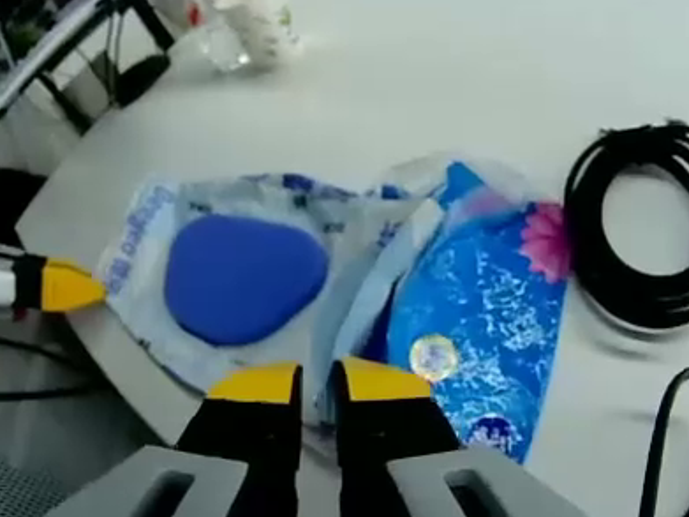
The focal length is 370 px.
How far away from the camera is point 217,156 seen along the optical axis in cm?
27.3

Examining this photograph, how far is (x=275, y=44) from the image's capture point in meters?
0.294

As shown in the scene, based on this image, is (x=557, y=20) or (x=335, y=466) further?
(x=557, y=20)

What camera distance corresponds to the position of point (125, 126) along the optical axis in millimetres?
377

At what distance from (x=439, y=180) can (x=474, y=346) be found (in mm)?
84

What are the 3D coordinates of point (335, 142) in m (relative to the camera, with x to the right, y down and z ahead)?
(-0.005, -0.076, 0.239)

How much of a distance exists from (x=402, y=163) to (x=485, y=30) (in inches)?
6.34

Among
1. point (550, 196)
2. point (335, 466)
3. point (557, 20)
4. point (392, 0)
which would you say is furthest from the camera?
point (392, 0)

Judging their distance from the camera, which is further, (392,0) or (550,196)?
(392,0)

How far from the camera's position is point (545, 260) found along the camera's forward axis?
6.09 inches

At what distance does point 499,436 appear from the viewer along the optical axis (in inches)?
4.96

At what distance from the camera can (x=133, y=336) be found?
206 mm

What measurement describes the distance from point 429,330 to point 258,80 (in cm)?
28.5

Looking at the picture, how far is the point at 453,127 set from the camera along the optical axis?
0.212m

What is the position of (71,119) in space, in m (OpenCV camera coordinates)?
(-1.158, -0.552, 1.199)

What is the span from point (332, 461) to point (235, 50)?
1.209 feet

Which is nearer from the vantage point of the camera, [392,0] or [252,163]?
[252,163]

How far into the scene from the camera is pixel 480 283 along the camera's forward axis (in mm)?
155

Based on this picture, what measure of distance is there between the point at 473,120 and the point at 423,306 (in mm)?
126

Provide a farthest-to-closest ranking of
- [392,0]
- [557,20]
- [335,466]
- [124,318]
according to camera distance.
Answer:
[392,0] → [557,20] → [124,318] → [335,466]

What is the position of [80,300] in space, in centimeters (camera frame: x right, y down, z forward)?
(-16.2, 3.3, 19.1)

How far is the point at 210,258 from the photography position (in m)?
0.203

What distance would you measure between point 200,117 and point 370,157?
0.195 m
